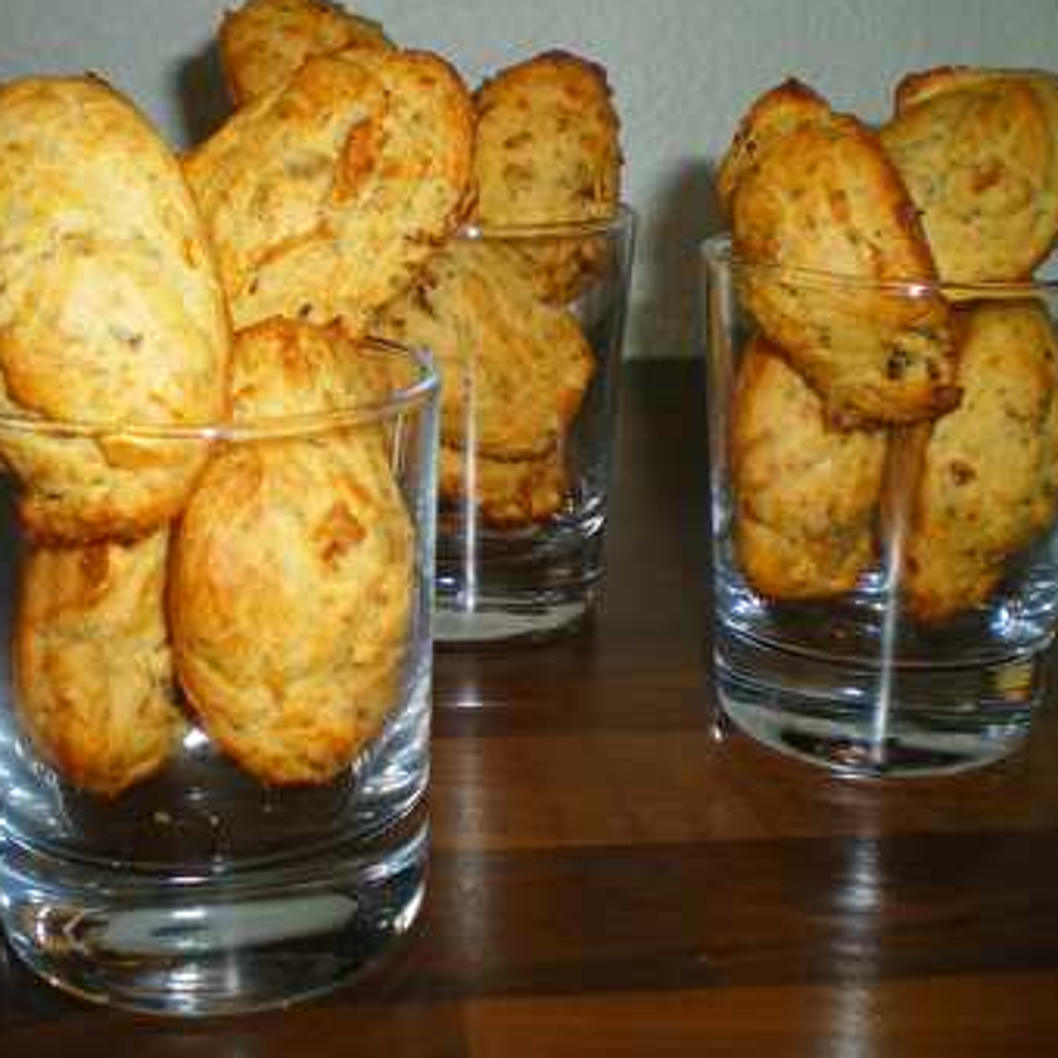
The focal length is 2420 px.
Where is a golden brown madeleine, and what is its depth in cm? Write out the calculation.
Pixel: (294, 567)
Edge pixels: (284, 782), (306, 325)
Apparent size = √((306 − 284)² + (782 − 325)²) = 458 px
Physical size ≈ 6.8 cm
Distance from the camera = focal length × physical size / apparent size = 2420 × 6.8 / 458 = 35.9 cm
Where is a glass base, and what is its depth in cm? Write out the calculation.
Pixel: (210, 922)
Edge pixels: (4, 931), (418, 910)
Apparent size = √((418 − 4)² + (931 − 910)²) = 415 px
Physical size ≈ 6.4 cm
Distance from the camera = focal length × physical size / apparent size = 2420 × 6.4 / 415 = 37.3 cm
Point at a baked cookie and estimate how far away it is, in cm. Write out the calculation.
Pixel: (66, 297)
Edge pixels: (4, 85), (141, 533)
Apparent size = √((141 − 4)² + (533 − 85)²) = 468 px
Physical size ≈ 6.7 cm
Distance from the camera = focal length × physical size / apparent size = 2420 × 6.7 / 468 = 34.6 cm
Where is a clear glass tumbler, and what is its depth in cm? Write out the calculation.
Pixel: (185, 754)
Edge pixels: (172, 1009), (241, 424)
Apparent size = √((241 − 172)² + (1009 − 424)²) = 589 px
Physical size ≈ 9.0 cm
Distance from the camera = focal length × physical size / apparent size = 2420 × 9.0 / 589 = 37.0 cm
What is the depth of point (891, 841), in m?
0.431
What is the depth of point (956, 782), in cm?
45.6
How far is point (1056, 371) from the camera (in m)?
0.440
